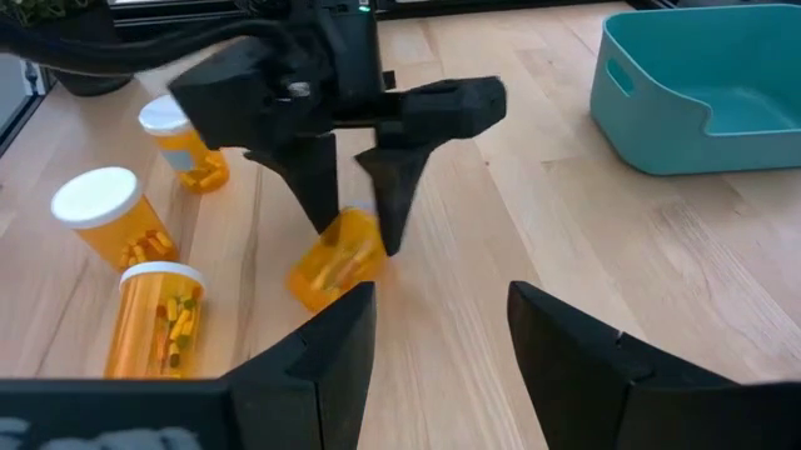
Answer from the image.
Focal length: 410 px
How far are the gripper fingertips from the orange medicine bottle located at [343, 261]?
The gap is 14.5 cm.

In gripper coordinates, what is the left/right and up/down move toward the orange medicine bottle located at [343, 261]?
Shift 4.7 cm left and 5.1 cm down.

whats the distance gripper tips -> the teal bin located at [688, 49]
The gap is 41.3 cm.

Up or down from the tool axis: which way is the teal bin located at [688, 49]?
It's up in the gripper's frame.

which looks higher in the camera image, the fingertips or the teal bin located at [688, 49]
The teal bin located at [688, 49] is higher in the camera image.

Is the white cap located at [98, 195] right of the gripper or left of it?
Left, I think.

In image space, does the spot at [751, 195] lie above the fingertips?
Yes.

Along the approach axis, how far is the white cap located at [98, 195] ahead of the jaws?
Around 12.6 cm forward.

